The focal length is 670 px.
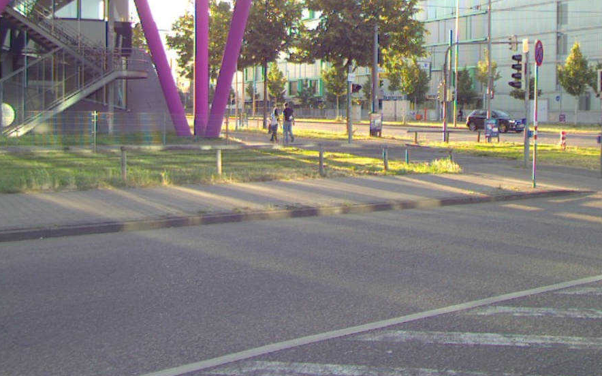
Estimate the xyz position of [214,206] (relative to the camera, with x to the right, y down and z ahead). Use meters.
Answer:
(-1.35, 0.27, 10.38)

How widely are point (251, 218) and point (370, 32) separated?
2908 centimetres

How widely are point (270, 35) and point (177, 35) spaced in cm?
1274

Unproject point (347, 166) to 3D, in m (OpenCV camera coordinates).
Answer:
(1.12, -0.52, 16.46)

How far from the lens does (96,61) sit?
32.8m

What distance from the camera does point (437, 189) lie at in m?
13.2

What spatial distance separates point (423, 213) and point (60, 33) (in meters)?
27.6

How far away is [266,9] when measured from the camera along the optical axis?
162 ft

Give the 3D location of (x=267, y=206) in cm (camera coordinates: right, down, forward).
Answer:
(-54, 28, 1081)

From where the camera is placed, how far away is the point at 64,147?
73.6 ft

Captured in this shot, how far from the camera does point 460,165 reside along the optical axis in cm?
1946

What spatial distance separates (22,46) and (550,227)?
31881 millimetres

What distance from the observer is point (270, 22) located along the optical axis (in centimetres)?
4830

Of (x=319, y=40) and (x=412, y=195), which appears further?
(x=319, y=40)

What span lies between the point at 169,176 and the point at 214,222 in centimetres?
443

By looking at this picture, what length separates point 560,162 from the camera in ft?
67.8

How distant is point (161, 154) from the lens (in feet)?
67.1

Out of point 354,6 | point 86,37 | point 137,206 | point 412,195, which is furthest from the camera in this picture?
point 354,6

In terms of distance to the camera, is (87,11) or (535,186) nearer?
(535,186)

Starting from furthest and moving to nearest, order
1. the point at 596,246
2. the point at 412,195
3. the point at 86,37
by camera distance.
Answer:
the point at 86,37 → the point at 412,195 → the point at 596,246

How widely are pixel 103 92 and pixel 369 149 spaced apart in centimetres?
1553

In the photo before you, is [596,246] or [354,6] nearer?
[596,246]

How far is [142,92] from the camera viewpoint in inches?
1487
